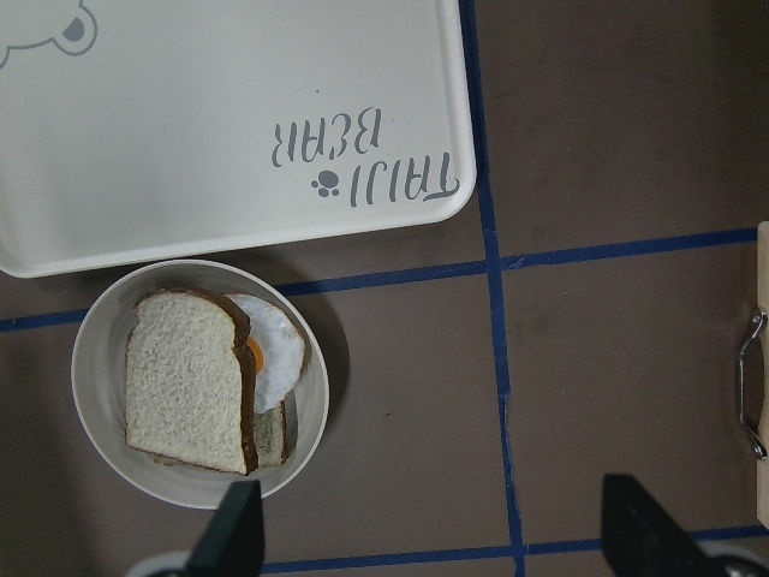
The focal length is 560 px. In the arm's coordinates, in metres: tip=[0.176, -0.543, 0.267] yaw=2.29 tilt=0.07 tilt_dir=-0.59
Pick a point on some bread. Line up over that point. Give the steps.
Bread: at (190, 372)
Where the gripper would land: (427, 318)
Gap right in the image ≈ -0.170 m
Gap up in the image ≈ -0.030 m
Image right, in the arm's axes = (cos(yaw), sin(yaw)) = (cos(2.29), sin(2.29)) = (-0.659, 0.752)
Image up, in the arm's axes = (-sin(yaw), cos(yaw)) = (-0.752, -0.659)
Move = gap right × image right + gap up × image up = -0.170 × (-0.659, 0.752) + (-0.030) × (-0.752, -0.659) = (0.135, -0.108) m
Target = tip + move = (0.176, -0.543) + (0.135, -0.108) = (0.311, -0.651) m
Length of the move = √(0.135² + (-0.108)²) = 0.173 m
Lined up to begin with (within 0.02 m)? 0.173 ≥ 0.02, so no
